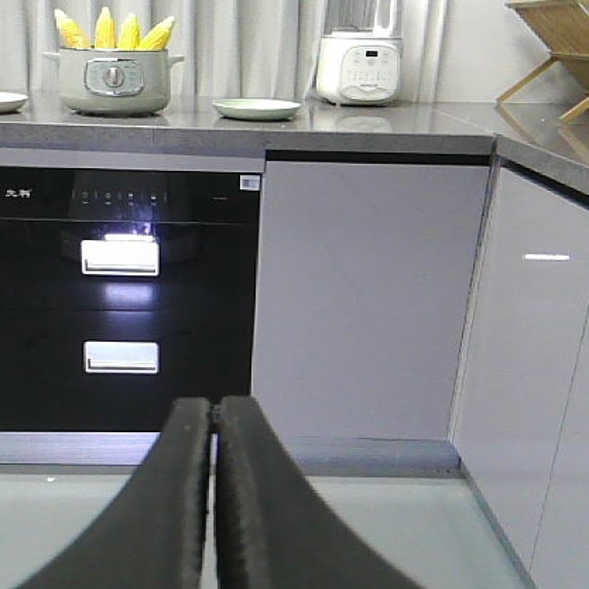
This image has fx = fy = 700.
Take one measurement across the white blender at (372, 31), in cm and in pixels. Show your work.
True size: about 21.5 cm
Edge pixels: (324, 30), (402, 32)
Apparent size = sqrt((402 - 324)^2 + (32 - 30)^2) = 78 px
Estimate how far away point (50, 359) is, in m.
1.567
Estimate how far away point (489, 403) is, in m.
1.416
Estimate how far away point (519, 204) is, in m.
1.287
